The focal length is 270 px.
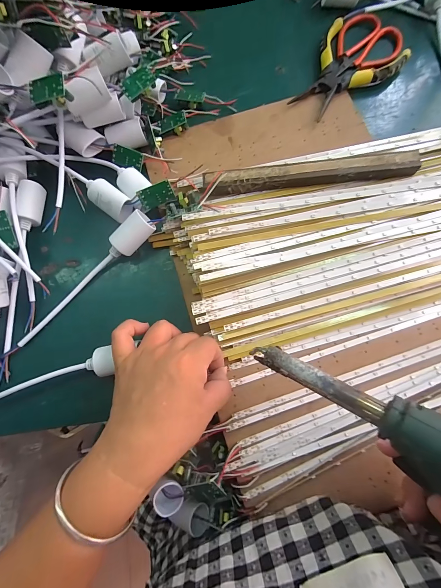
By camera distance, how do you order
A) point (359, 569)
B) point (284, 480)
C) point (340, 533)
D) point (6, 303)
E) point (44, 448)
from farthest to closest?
1. point (44, 448)
2. point (6, 303)
3. point (284, 480)
4. point (340, 533)
5. point (359, 569)

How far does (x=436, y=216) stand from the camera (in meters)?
0.259

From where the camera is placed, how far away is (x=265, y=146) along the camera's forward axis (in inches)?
12.77

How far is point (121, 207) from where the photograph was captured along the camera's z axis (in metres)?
0.287

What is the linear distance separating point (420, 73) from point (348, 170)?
20.1 cm

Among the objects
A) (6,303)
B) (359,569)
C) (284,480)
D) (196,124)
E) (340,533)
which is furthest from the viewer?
(196,124)

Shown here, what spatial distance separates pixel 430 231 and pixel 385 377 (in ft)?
0.479

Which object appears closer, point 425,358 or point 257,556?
point 257,556

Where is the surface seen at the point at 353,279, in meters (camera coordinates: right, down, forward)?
(0.125, -0.014, 0.255)

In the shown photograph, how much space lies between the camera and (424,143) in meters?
0.294

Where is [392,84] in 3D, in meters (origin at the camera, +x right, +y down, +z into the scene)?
(0.215, -0.261, 0.338)

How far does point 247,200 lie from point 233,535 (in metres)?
0.295

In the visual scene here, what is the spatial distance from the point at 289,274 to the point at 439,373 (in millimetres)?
169

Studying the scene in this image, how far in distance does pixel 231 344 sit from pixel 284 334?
53mm

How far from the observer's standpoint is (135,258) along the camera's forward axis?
30.1 cm

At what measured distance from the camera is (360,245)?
25.6 centimetres

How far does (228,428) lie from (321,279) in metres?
0.164

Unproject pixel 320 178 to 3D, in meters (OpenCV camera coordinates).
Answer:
(0.104, -0.119, 0.281)

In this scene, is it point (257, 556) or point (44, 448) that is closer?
point (257, 556)

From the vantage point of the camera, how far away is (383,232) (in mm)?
257

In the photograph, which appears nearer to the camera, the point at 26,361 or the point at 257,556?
the point at 257,556

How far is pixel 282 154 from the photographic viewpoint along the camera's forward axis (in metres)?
0.320

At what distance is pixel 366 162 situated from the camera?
27.2 centimetres
